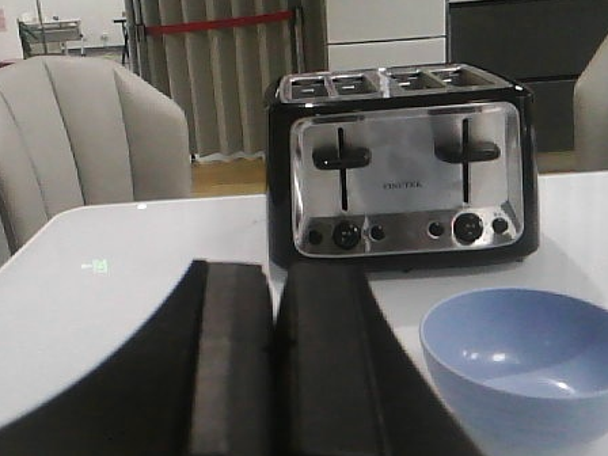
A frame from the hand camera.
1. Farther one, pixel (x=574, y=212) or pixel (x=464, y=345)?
Pixel (x=574, y=212)
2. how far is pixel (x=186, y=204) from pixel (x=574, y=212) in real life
500 mm
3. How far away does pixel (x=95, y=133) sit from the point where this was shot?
1737 mm
